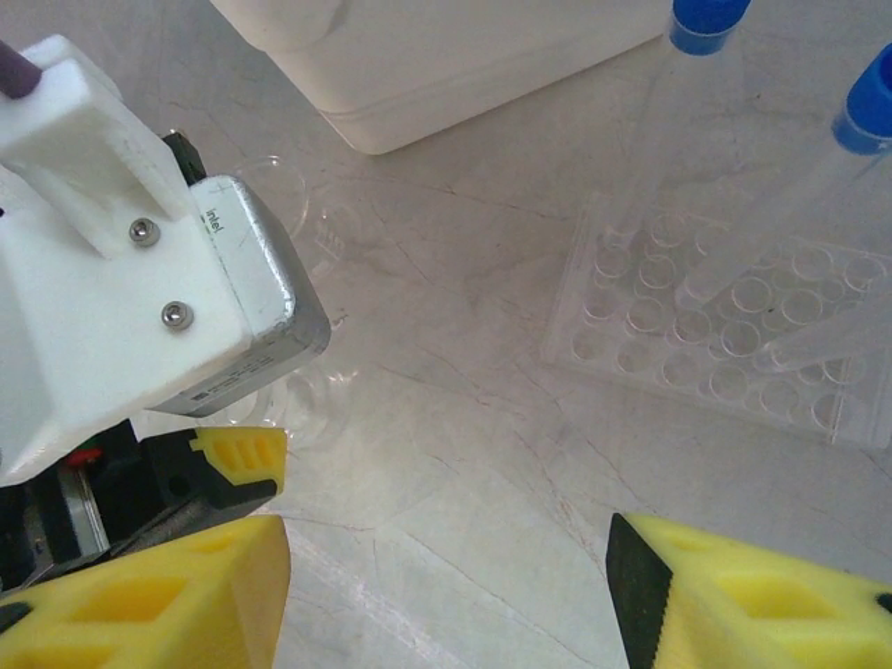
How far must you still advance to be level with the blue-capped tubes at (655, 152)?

11.5 centimeters

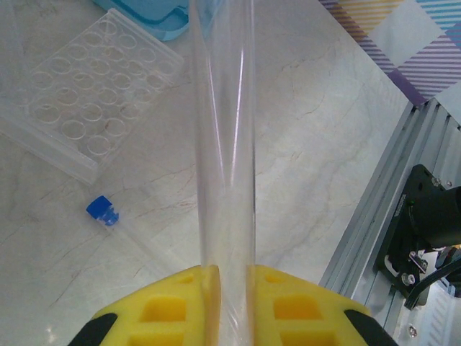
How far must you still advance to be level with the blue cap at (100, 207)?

10.2 centimeters

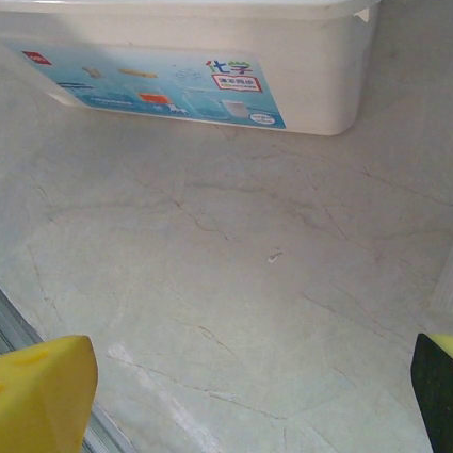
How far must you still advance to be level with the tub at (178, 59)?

18.2 centimeters

